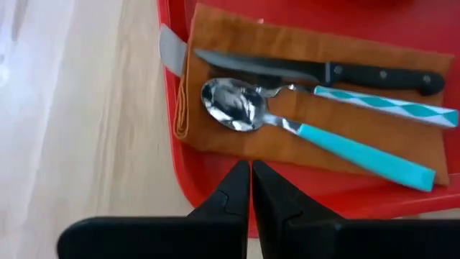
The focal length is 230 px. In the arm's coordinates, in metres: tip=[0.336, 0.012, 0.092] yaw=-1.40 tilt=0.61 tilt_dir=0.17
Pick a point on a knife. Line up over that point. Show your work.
Knife: at (385, 78)
Where the gripper would land: (244, 182)
Offset right in the image ≈ 0.121 m
Offset up in the image ≈ 0.085 m
Image right, in the arm's axes = (cos(yaw), sin(yaw)) = (cos(-1.40), sin(-1.40)) = (0.170, -0.985)
Image up, in the arm's axes = (-sin(yaw), cos(yaw)) = (0.985, 0.170)
Move = offset right × image right + offset up × image up = 0.121 × (0.170, -0.985) + 0.085 × (0.985, 0.170) = (0.104, -0.105) m
Goal = tip + move = (0.336, 0.012) + (0.104, -0.105) = (0.440, -0.093) m
Length of the move = √(0.104² + (-0.105)²) = 0.148 m
Lined up already (within 0.02 m)? 0.148 ≥ 0.02, so no
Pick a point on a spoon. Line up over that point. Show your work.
Spoon: at (235, 104)
Where the gripper would land: (244, 182)
Offset right in the image ≈ -0.008 m
Offset up in the image ≈ 0.061 m
Image right, in the arm's axes = (cos(yaw), sin(yaw)) = (cos(-1.40), sin(-1.40)) = (0.170, -0.985)
Image up, in the arm's axes = (-sin(yaw), cos(yaw)) = (0.985, 0.170)
Move = offset right × image right + offset up × image up = -0.008 × (0.170, -0.985) + 0.061 × (0.985, 0.170) = (0.059, 0.018) m
Goal = tip + move = (0.336, 0.012) + (0.059, 0.018) = (0.395, 0.030) m
Length of the move = √(0.059² + 0.018²) = 0.062 m
Lined up already (within 0.02 m)? 0.062 ≥ 0.02, so no
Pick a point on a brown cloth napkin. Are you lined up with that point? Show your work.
Brown cloth napkin: at (227, 32)
Where the gripper would land: (244, 182)
Offset right in the image ≈ -0.015 m
Offset up in the image ≈ 0.126 m
Image right, in the arm's axes = (cos(yaw), sin(yaw)) = (cos(-1.40), sin(-1.40)) = (0.170, -0.985)
Image up, in the arm's axes = (-sin(yaw), cos(yaw)) = (0.985, 0.170)
Move = offset right × image right + offset up × image up = -0.015 × (0.170, -0.985) + 0.126 × (0.985, 0.170) = (0.122, 0.036) m
Goal = tip + move = (0.336, 0.012) + (0.122, 0.036) = (0.458, 0.048) m
Length of the move = √(0.122² + 0.036²) = 0.127 m
Lined up (within 0.02 m)? 0.127 ≥ 0.02, so no
